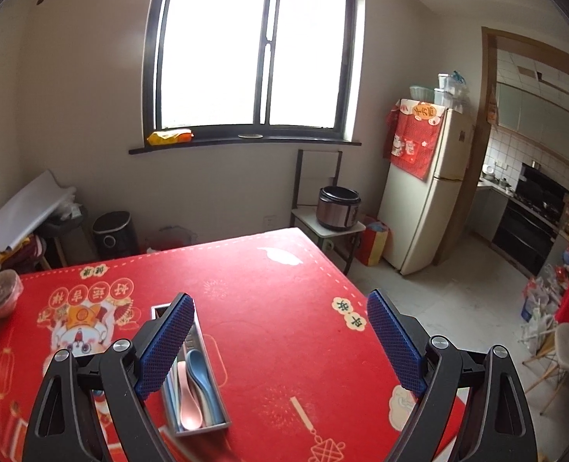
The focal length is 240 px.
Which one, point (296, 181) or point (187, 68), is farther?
point (296, 181)

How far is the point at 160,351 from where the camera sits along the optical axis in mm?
75

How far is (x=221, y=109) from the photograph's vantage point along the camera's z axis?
129.1 centimetres

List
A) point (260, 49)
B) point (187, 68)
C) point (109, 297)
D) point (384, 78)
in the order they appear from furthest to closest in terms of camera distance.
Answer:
point (384, 78) → point (260, 49) → point (187, 68) → point (109, 297)

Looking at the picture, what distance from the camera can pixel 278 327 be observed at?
486mm

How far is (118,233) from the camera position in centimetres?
99.5

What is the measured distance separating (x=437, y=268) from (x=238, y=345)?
214.4cm

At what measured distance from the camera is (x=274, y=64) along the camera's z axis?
1.25 meters

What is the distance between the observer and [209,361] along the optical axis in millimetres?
359

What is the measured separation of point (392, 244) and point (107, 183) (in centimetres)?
206.8

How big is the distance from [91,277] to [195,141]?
90.5cm

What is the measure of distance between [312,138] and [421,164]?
800 millimetres

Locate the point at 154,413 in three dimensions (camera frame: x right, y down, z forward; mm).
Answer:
(-219, 311, 273)

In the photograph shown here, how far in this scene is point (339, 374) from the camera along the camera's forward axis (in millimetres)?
392

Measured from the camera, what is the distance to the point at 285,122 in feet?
5.01

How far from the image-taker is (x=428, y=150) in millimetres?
1371

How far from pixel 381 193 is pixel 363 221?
365 millimetres

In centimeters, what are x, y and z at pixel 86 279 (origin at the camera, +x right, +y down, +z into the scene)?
(-56.9, 13.8, 50.7)

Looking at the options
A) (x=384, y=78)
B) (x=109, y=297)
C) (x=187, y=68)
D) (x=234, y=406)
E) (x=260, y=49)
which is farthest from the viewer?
(x=384, y=78)

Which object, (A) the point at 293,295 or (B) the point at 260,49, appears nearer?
(A) the point at 293,295

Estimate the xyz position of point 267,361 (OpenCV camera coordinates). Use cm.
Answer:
(-3.1, 25.0, 40.9)

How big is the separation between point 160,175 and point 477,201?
3.55 meters

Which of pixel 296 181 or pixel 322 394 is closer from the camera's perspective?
pixel 322 394
